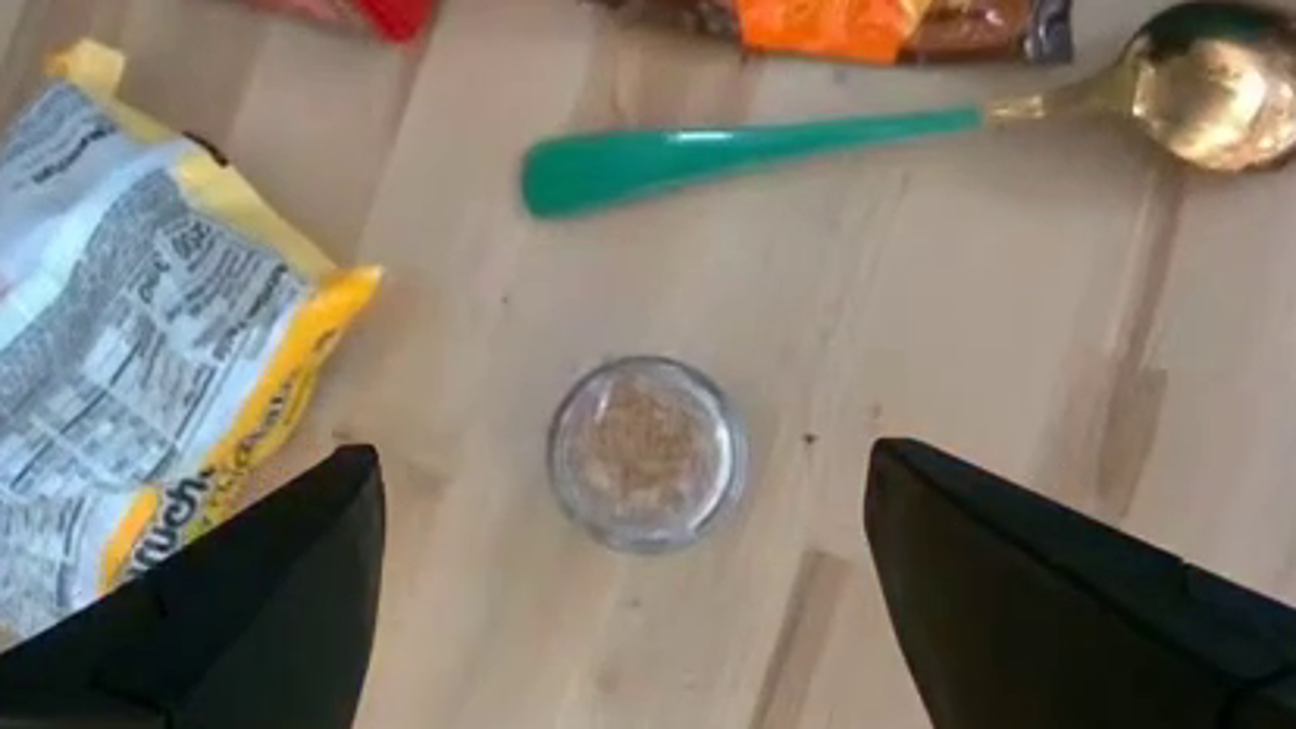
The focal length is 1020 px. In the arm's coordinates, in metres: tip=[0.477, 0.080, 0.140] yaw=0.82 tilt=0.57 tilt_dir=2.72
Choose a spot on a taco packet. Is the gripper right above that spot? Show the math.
Taco packet: pixel (129, 314)
Spot straight below the gripper: (702, 506)
Error right in the image ~ -0.129 m
Error up in the image ~ 0.043 m
Image right, in the arm's axes = (cos(yaw), sin(yaw)) = (cos(0.82), sin(0.82)) = (0.682, 0.731)
Image up, in the arm's axes = (-sin(yaw), cos(yaw)) = (-0.731, 0.682)
Move = error right * image right + error up * image up = -0.129 * (0.682, 0.731) + 0.043 * (-0.731, 0.682) = (-0.119, -0.065) m
Goal = tip + move = (0.477, 0.080) + (-0.119, -0.065) = (0.358, 0.015) m
Length of the move = sqrt((-0.119)**2 + (-0.065)**2) = 0.136 m
Lined up (within 0.02 m)? 0.136 >= 0.02, so no
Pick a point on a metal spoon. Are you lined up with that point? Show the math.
Metal spoon: pixel (1234, 79)
Spot straight below the gripper: (702, 506)
Error right in the image ~ 0.119 m
Error up in the image ~ 0.094 m
Image right, in the arm's axes = (cos(yaw), sin(yaw)) = (cos(0.82), sin(0.82)) = (0.682, 0.731)
Image up, in the arm's axes = (-sin(yaw), cos(yaw)) = (-0.731, 0.682)
Move = error right * image right + error up * image up = 0.119 * (0.682, 0.731) + 0.094 * (-0.731, 0.682) = (0.012, 0.151) m
Goal = tip + move = (0.477, 0.080) + (0.012, 0.151) = (0.489, 0.231) m
Length of the move = sqrt(0.012**2 + 0.151**2) = 0.151 m
Lined up (within 0.02 m)? 0.151 >= 0.02, so no
